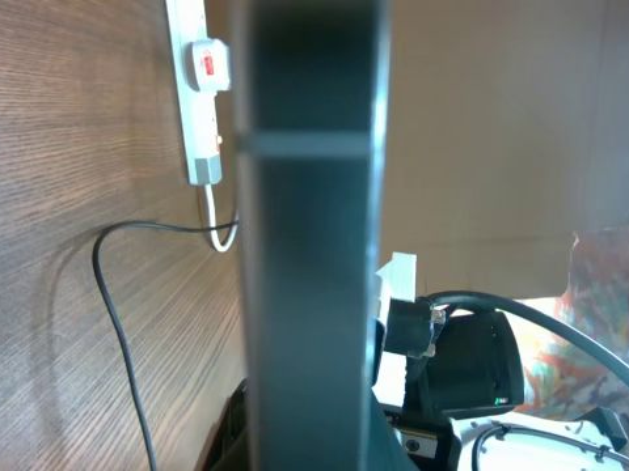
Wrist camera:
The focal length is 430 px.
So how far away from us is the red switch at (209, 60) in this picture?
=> about 416 millimeters
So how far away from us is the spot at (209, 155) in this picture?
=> about 468 millimeters
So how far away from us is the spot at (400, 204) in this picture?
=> about 875 millimeters
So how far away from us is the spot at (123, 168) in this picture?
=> about 339 millimeters
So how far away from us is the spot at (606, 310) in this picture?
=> about 2445 millimeters
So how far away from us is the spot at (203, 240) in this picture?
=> about 516 millimeters
